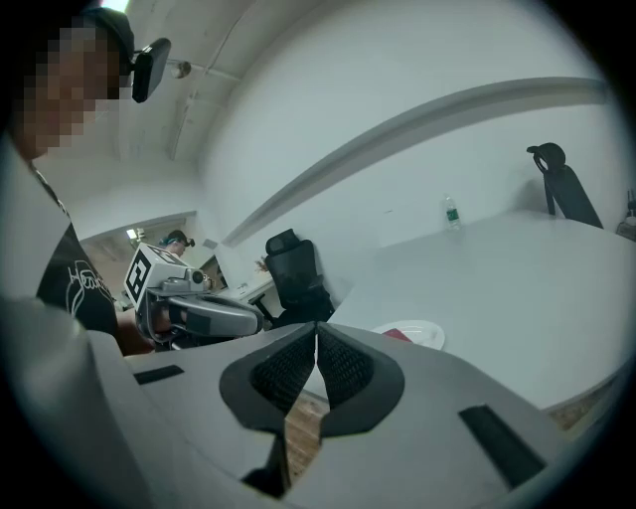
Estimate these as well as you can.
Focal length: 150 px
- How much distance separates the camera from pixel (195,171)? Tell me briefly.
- It's 2.02 meters away.
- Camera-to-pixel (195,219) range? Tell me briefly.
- Depth: 2.20 meters.
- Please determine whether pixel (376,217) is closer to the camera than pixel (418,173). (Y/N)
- N.
